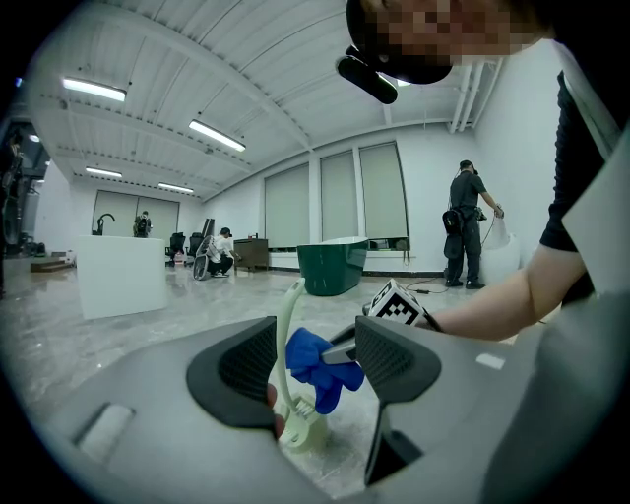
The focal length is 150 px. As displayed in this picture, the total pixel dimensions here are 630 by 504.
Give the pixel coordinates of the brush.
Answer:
(294, 400)

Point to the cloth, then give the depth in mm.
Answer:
(321,365), 217 mm

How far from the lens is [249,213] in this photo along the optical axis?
3.878 m

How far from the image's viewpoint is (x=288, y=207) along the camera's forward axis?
3.421 m

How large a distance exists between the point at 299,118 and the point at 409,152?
2.058 meters

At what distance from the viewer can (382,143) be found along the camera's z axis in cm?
240.9

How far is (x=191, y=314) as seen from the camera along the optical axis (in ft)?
2.726

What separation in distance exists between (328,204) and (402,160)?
5.326ft

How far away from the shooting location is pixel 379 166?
2477mm

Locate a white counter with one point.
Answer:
(120, 277)

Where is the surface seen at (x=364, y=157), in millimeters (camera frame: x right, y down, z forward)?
(923, -1786, 2597)

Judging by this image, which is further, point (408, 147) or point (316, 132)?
point (316, 132)

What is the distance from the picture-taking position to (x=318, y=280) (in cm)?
137.3

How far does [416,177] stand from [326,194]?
5.719 ft

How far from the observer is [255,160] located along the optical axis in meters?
3.380

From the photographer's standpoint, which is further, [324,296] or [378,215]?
[378,215]

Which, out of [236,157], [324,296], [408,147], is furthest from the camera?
[236,157]

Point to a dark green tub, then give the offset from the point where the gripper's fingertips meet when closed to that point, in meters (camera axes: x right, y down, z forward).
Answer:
(333, 269), offset (0.132, 0.150, 1.237)

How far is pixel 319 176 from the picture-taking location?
9.838 ft

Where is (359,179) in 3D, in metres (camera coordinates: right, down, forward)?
(0.787, -1.274, 2.595)

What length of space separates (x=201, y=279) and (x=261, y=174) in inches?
120.38
